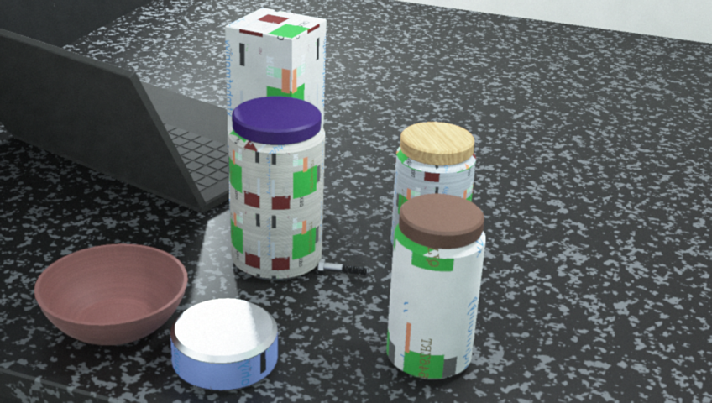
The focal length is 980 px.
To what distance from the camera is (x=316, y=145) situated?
0.856 meters

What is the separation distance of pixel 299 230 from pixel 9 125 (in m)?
0.448

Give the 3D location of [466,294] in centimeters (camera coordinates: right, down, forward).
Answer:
(8.5, 7.1, 74.9)

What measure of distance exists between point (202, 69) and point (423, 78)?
1.029 feet

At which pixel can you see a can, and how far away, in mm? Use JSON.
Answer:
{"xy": [224, 345], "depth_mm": 757}

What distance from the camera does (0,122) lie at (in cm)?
119.3

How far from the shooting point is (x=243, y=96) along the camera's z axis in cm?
94.3

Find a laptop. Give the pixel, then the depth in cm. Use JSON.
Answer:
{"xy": [114, 122], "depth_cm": 95.9}

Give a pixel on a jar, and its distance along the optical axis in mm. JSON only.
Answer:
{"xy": [276, 186], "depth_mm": 854}

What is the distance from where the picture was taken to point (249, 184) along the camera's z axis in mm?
859

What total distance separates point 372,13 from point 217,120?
1.777ft

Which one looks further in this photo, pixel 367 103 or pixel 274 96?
pixel 367 103

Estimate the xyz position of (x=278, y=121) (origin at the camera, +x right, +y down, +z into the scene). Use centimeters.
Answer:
(-6.8, -7.0, 84.9)

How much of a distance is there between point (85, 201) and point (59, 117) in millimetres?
92

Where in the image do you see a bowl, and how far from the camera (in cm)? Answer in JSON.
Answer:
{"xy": [112, 292], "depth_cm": 86.3}

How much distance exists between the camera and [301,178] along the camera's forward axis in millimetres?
858

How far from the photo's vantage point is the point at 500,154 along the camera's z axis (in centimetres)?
117.2

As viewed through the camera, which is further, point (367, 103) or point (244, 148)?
point (367, 103)

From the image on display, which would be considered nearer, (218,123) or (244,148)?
(244,148)

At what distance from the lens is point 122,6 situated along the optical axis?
157.5 cm

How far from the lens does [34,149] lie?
1.133m
